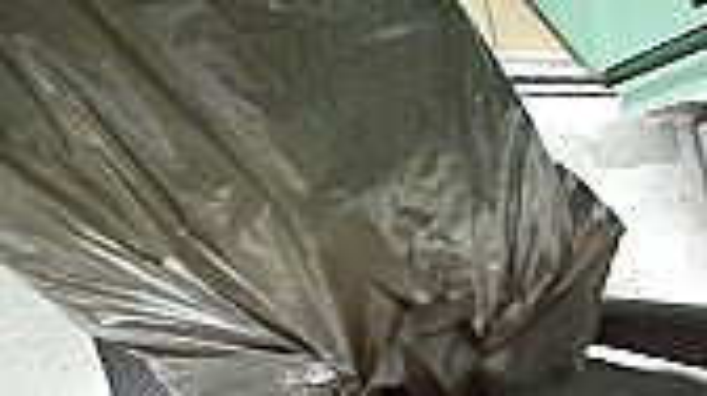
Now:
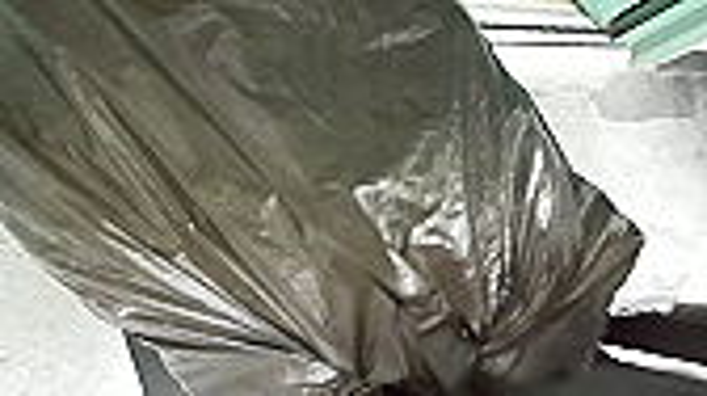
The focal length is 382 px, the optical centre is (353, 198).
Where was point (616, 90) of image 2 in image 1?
[608, 137]
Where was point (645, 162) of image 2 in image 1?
[633, 204]
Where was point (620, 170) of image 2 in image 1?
hidden
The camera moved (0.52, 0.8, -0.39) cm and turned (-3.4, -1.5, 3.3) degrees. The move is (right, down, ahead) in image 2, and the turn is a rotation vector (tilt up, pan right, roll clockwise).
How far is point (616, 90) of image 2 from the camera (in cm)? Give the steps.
In image 1: (608, 137)
Lens distortion: small
With the camera's turn undone = (608, 137) rotated by (3.4, 1.5, -3.3) degrees = (621, 97)
Parallax in y = 97 - 90 = 7 px, too small to triangulate
Estimated depth ≈ 99.5 cm
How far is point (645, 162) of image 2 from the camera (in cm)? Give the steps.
In image 1: (633, 204)
Lens distortion: small
With the camera's turn undone = (633, 204) rotated by (3.4, 1.5, -3.3) degrees = (649, 164)
Parallax in x = 649 - 645 = 4 px, too small to triangulate
Estimated depth ≈ 100.6 cm
